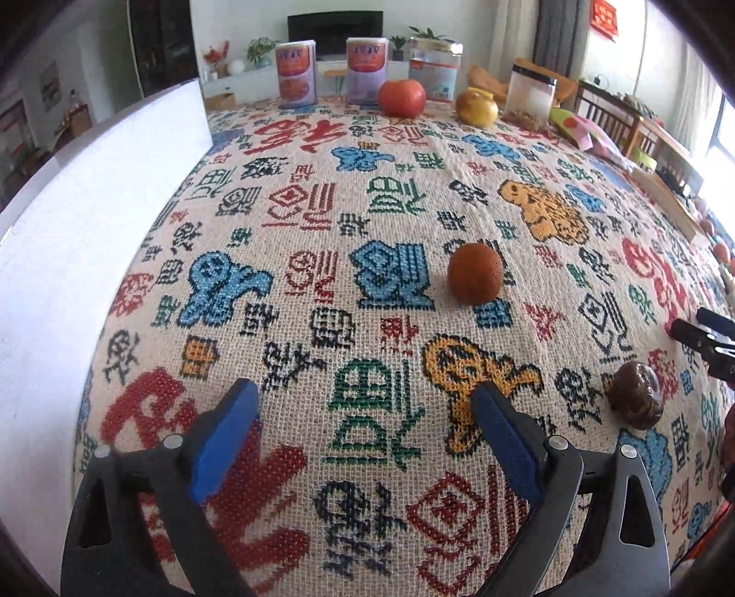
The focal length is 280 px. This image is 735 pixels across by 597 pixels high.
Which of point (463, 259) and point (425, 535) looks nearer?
point (425, 535)

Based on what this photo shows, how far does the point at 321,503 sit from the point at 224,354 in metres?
0.08

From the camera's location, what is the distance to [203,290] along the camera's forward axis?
0.491ft

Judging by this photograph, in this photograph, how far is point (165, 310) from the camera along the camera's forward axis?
14.1 centimetres

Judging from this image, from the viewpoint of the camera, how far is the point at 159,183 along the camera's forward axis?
7.55 inches

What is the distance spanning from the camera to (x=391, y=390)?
0.12 m

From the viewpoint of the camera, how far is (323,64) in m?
1.86

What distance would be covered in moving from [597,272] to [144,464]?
27.6cm

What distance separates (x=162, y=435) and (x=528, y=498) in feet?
0.49

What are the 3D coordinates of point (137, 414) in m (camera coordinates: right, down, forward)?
(-0.116, 0.056, 0.103)

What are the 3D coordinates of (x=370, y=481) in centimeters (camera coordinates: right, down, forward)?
(0.3, 6.9, 9.5)

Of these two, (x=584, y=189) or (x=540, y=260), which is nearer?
(x=540, y=260)

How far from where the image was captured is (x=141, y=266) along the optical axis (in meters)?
0.16

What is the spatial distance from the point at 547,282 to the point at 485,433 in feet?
0.38

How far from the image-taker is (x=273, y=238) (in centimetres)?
17.5

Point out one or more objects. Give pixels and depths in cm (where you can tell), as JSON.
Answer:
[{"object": "dark brown round fruit", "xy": [636, 401]}, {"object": "white box", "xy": [92, 221]}, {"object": "red apple", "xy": [401, 98], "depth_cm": 30.4}, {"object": "yellow fruit", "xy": [477, 107], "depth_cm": 30.5}, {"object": "glass jar", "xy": [434, 69]}, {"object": "small orange", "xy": [476, 274], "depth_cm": 12.8}]

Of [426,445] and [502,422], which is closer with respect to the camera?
[502,422]

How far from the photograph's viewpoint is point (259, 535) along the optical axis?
0.08m
